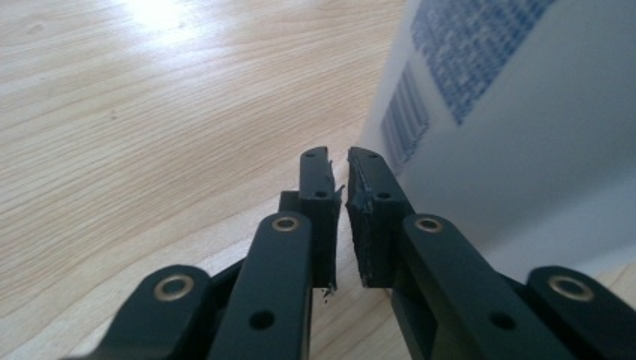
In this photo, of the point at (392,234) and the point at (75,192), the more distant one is the point at (75,192).
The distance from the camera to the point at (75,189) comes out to 142 millimeters.
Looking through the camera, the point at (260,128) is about 168 millimeters away.
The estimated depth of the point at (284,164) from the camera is 158 millimeters.
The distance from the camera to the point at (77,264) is 126 millimeters.
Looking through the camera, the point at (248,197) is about 147 millimeters away.
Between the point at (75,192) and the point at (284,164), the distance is 93 millimeters.
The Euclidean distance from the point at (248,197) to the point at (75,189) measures 76 millimeters.
